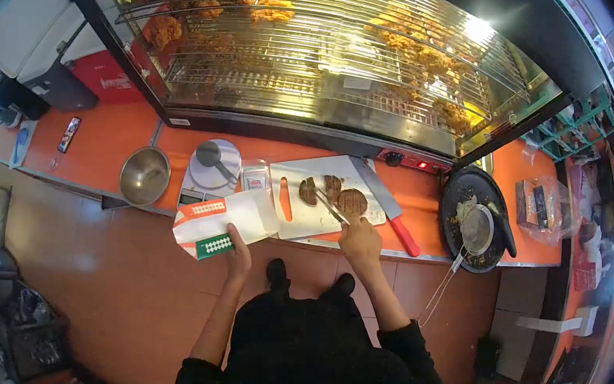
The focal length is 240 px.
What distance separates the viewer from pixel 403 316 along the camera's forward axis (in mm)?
381

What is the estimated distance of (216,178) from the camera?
595 mm

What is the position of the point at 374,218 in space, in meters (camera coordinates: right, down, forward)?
(0.186, 0.072, 0.641)

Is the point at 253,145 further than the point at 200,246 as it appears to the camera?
Yes

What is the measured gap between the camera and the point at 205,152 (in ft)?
1.927

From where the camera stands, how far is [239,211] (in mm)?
516

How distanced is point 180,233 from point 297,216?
0.318 meters

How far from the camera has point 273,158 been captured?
2.163 ft

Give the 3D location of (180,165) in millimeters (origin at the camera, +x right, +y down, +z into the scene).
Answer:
(-401, -88, 694)

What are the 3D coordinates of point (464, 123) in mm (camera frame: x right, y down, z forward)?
(399, -171, 497)

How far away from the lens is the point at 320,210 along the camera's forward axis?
0.632 m

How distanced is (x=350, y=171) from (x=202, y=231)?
42.6 cm

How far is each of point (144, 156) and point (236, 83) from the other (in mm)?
339

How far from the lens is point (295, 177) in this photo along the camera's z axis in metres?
0.644

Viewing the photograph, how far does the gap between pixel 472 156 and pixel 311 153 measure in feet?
1.471

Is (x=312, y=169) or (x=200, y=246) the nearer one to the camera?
(x=200, y=246)

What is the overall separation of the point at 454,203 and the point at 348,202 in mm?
348

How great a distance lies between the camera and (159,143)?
65.5 cm

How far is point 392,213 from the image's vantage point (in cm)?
65.2

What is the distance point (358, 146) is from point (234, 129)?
0.383m
